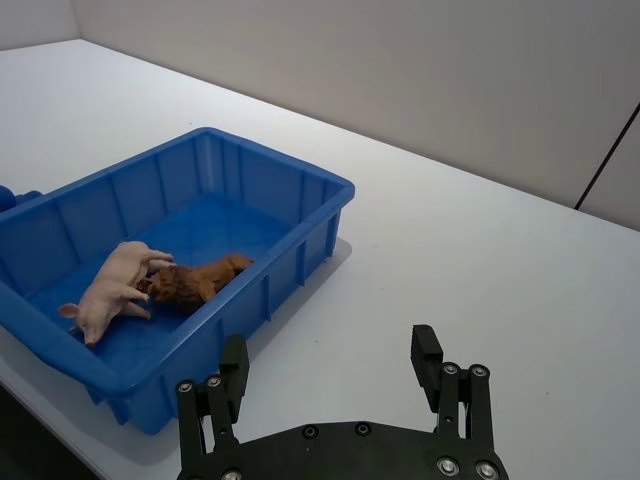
Query: Tell me the distance between point <222, 66> and point <377, 444>.
A) 67.5 centimeters B) 37.1 centimeters
Result: A) 67.5 centimeters
Query: I want to know how far point <471, 128> is from point <336, 97>.
A) 10.8 centimeters B) 19.9 centimeters
Result: B) 19.9 centimeters
Query: If you measured from the camera, would point <377, 444> or point <471, 128> be closer?
A) point <471, 128> B) point <377, 444>
Result: B) point <377, 444>
Query: From this vantage point, how far off is point <198, 246>?
A) 66.2 centimeters B) 217.7 centimeters C) 36.5 centimeters D) 120.1 centimeters
Result: C) 36.5 centimeters
